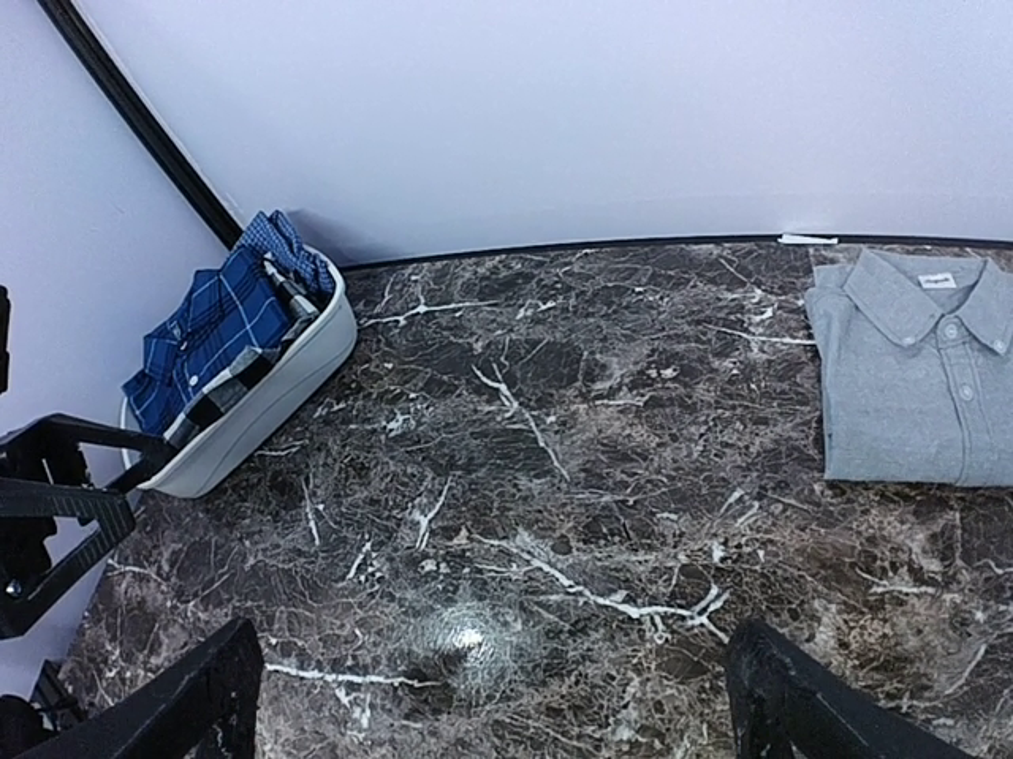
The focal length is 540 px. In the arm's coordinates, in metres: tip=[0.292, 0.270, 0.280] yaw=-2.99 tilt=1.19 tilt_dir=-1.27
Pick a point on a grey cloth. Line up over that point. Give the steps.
Grey cloth: at (912, 331)
Spot straight below the gripper: (646, 728)
Offset right in the picture ≈ 0.261 m
Offset up in the picture ≈ 0.224 m
Picture right, in the arm's axes = (cos(yaw), sin(yaw)) = (cos(-2.99), sin(-2.99)) = (-0.989, -0.151)
Picture up, in the arm's axes = (-sin(yaw), cos(yaw)) = (0.151, -0.989)
Move = offset right × picture right + offset up × picture up = 0.261 × (-0.989, -0.151) + 0.224 × (0.151, -0.989) = (-0.224, -0.261) m
New position = tip + move = (0.292, 0.270) + (-0.224, -0.261) = (0.068, 0.009) m
Length of the move = √((-0.224)² + (-0.261)²) = 0.344 m
Lined up already (within 0.02 m)? 0.344 ≥ 0.02, so no
